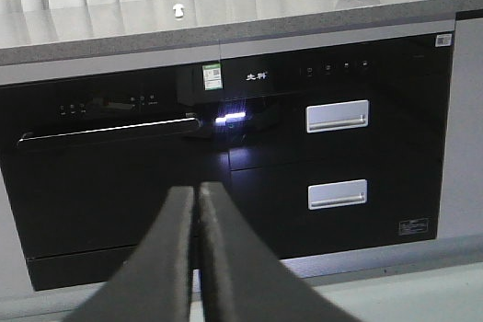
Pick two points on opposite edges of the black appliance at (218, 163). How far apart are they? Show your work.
Actual span ≈ 115.6 cm
Edges: (8, 189), (443, 136)
Span in pixels = sqrt((443 - 8)^2 + (189 - 136)^2) = 438 px
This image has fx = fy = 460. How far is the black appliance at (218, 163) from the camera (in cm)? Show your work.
Depth = focal length * actual span / span in pixels = 460 * 115.6 / 438 = 121.4 cm
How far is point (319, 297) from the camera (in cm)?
6.9
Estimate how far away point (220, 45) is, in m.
1.10
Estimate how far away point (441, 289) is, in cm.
131.7
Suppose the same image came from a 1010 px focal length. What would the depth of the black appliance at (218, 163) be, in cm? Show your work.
Depth = focal length * actual span / span in pixels = 1010 * 115.6 / 438 = 266.6 cm
